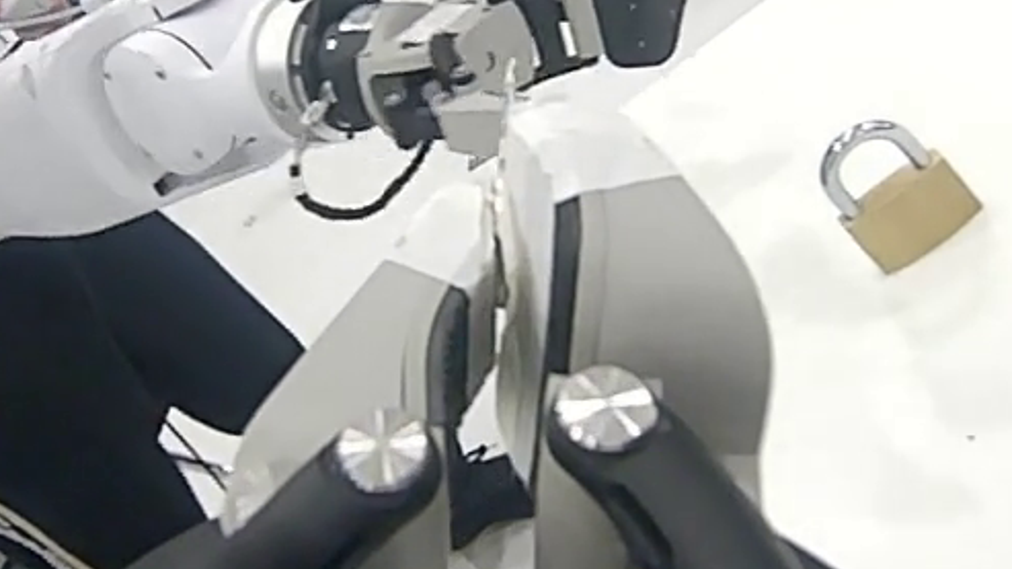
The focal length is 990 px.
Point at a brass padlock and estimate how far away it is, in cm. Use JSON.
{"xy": [920, 202], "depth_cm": 36.3}
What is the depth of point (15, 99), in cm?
51.1
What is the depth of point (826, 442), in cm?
35.1
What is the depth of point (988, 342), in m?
0.330
